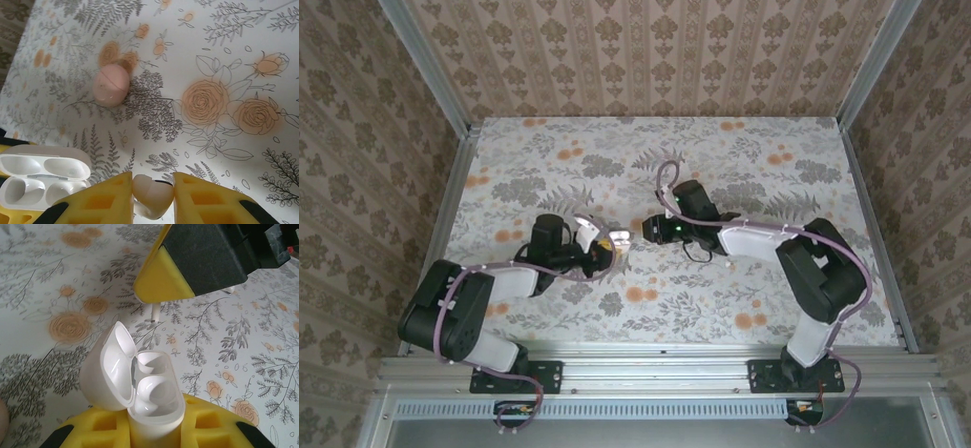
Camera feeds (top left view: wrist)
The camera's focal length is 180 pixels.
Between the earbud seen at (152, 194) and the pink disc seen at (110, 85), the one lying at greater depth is the pink disc.
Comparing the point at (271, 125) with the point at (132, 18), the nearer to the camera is the point at (271, 125).
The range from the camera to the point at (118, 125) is 0.207 m.
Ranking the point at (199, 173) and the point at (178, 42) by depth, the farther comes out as the point at (178, 42).
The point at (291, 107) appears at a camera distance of 0.120 m.
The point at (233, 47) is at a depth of 0.150 m.
